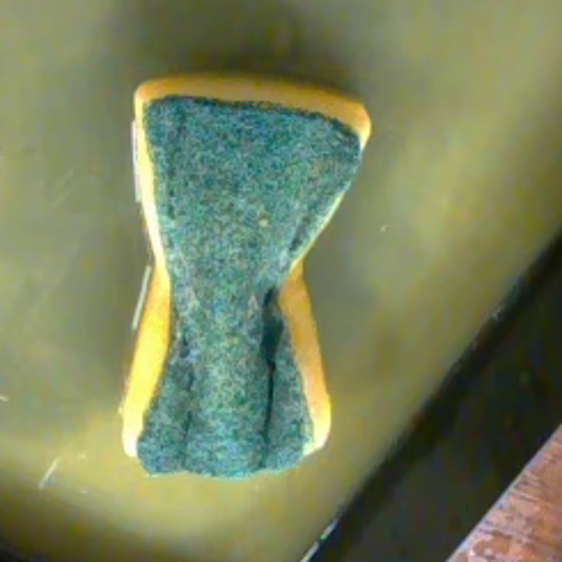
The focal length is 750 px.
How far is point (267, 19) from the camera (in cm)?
18.0
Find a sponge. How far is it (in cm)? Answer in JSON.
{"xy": [246, 141], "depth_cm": 16.1}
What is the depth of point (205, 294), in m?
0.170
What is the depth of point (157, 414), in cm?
17.7
